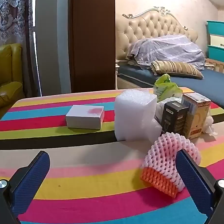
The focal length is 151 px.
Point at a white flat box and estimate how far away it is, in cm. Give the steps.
Pixel: (85, 116)
Edge pixels: (65, 116), (103, 118)
Apparent size = √((103 - 65)² + (118 - 116)²) = 38 px
Physical size ≈ 9.6 cm
Distance from the camera = focal length × physical size / apparent size = 151 × 9.6 / 38 = 38.1 cm
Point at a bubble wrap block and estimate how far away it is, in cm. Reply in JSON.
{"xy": [134, 112], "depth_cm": 27.4}
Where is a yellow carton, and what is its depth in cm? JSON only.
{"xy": [196, 115], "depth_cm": 29.2}
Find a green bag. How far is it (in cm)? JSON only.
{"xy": [165, 86], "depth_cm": 40.2}
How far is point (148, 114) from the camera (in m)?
0.29
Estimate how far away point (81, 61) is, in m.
0.81
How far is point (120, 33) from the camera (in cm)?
192.8
